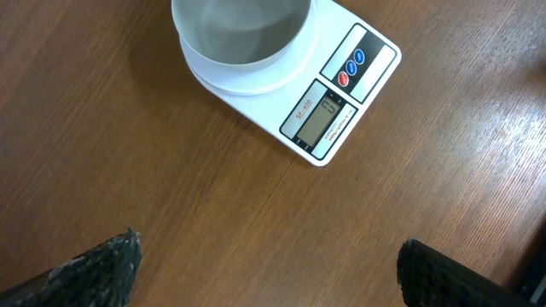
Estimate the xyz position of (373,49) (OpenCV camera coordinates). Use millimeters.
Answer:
(104, -110, 288)

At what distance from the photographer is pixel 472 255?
284mm

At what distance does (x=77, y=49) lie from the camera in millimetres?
336

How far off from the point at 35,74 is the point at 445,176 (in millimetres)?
494

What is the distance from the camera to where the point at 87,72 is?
333mm

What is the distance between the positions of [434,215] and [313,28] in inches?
9.12

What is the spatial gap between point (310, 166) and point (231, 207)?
0.098m

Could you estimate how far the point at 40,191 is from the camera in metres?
0.326

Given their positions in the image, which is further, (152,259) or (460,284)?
(152,259)

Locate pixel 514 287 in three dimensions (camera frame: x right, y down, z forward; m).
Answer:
(0.245, 0.136, 0.279)

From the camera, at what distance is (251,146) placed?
310mm

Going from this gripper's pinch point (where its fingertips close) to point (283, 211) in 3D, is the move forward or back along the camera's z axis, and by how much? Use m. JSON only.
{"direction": "forward", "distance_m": 0.207}

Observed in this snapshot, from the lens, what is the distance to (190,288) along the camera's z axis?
30.4 centimetres

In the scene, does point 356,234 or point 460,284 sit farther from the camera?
point 356,234

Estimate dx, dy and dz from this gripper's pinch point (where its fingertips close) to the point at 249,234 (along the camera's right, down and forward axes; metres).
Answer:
(-0.025, 0.054, 0.208)

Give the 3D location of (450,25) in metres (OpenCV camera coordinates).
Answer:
(0.196, -0.143, 0.303)

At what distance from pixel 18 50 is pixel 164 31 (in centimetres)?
18.9

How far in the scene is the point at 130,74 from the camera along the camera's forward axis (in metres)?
0.328

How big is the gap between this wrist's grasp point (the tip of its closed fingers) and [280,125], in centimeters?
20.2

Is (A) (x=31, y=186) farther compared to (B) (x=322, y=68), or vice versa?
(A) (x=31, y=186)

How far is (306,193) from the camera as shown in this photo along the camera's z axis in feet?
0.990

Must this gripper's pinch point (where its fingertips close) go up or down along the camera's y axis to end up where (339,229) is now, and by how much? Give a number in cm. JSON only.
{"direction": "down", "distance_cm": 4.7}

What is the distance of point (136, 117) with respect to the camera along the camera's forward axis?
323 mm

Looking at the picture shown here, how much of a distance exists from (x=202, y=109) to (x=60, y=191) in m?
0.195

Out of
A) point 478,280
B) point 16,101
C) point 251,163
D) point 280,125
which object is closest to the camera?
point 478,280

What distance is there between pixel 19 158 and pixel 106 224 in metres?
0.139

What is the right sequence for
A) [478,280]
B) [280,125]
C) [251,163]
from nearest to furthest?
1. [478,280]
2. [280,125]
3. [251,163]
